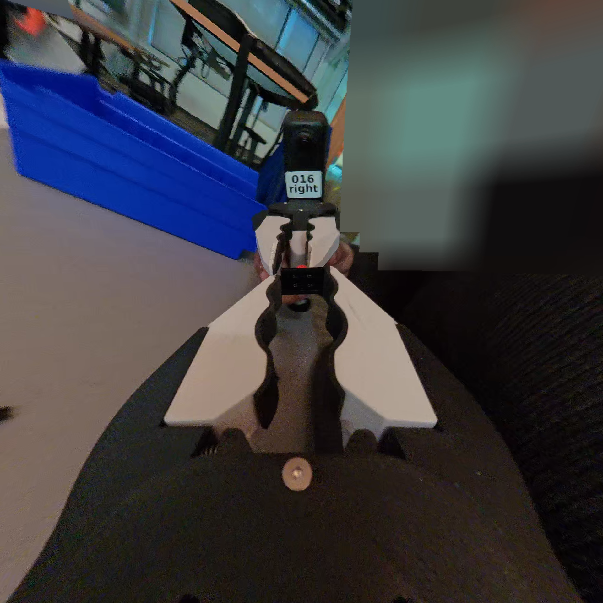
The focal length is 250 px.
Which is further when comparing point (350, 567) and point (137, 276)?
point (137, 276)

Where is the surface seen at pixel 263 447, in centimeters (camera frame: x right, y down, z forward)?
(-3.0, 11.5, 20.0)

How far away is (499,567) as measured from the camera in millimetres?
40

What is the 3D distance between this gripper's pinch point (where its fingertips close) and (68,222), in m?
0.292

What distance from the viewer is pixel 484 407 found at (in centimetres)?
15.8

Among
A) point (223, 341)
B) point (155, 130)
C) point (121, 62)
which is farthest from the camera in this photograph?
point (121, 62)

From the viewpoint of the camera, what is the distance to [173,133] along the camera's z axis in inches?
17.44

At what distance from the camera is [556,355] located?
0.131 metres

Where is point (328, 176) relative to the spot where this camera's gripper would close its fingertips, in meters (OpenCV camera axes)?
(0.454, -2.127, 4.177)

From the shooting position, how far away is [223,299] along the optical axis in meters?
0.315

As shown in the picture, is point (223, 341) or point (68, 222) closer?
point (223, 341)

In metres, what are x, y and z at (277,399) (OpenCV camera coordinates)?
(-0.023, 0.092, 0.240)

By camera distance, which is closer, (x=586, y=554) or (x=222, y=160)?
(x=586, y=554)

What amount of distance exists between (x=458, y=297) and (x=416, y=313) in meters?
0.057

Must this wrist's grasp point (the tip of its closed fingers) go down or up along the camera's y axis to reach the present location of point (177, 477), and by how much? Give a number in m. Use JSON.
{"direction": "down", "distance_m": 0.049}

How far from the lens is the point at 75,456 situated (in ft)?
0.467

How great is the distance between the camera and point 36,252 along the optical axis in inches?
8.95

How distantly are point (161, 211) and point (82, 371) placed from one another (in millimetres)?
238

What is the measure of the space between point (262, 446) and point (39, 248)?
0.878 feet

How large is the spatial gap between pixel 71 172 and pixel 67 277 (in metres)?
0.159

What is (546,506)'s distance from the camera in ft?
0.382

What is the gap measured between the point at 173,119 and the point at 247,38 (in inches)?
166.26

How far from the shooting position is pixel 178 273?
12.13 inches

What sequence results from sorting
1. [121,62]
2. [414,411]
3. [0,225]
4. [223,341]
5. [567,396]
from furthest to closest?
[121,62], [0,225], [567,396], [223,341], [414,411]

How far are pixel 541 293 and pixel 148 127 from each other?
572mm

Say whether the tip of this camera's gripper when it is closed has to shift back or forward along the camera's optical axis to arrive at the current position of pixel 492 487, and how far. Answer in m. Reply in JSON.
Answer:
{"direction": "back", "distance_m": 0.101}

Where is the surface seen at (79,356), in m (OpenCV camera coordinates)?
(-0.160, 0.039, 0.182)
